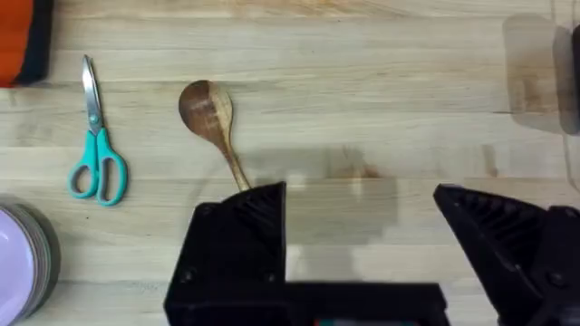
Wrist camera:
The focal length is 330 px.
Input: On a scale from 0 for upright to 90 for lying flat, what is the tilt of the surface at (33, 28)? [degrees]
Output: 17°
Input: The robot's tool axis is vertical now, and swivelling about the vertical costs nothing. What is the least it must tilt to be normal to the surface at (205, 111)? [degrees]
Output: 7°
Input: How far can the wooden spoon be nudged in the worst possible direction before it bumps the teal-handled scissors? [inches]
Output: 3.7 inches
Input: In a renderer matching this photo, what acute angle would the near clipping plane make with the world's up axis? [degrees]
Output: 86°
